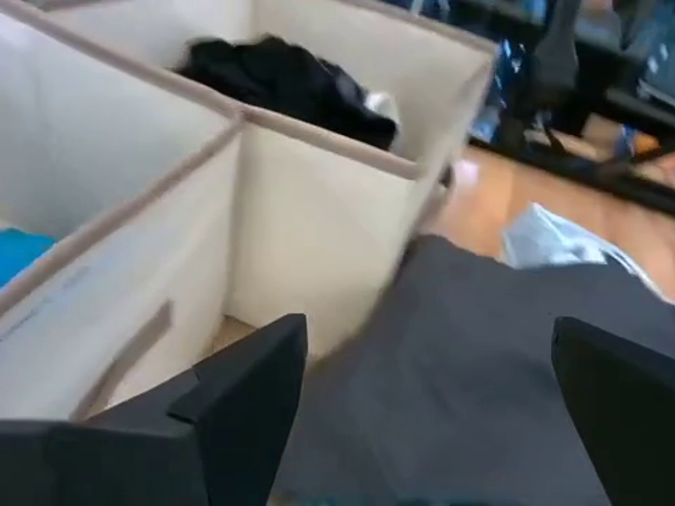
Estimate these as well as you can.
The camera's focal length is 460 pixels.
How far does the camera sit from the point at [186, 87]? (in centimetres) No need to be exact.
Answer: 26 cm.
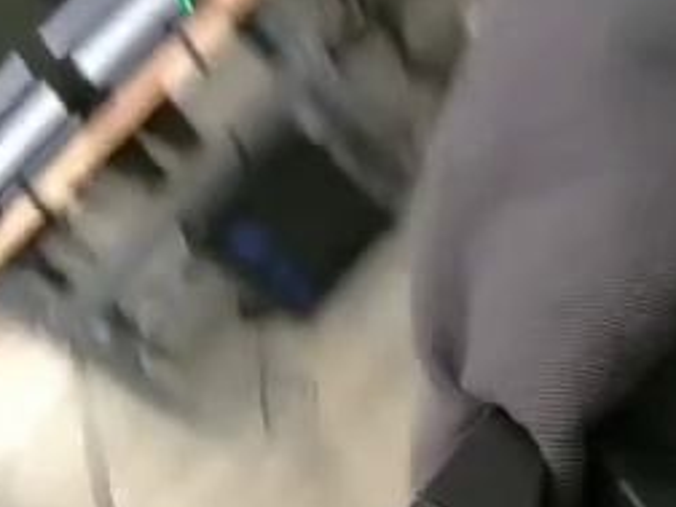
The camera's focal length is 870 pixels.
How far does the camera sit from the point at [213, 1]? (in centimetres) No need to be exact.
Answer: 247 cm.
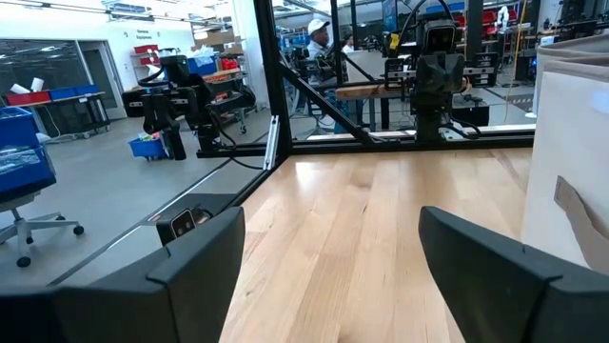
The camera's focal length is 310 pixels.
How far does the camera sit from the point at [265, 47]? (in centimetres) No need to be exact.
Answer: 73 cm.
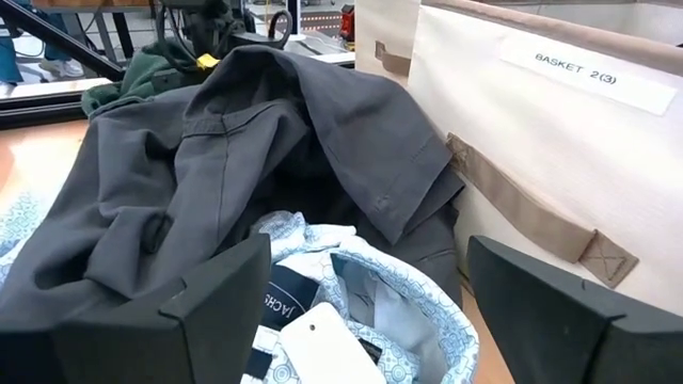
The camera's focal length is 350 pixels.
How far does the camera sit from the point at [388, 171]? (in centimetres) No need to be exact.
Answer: 26 cm.
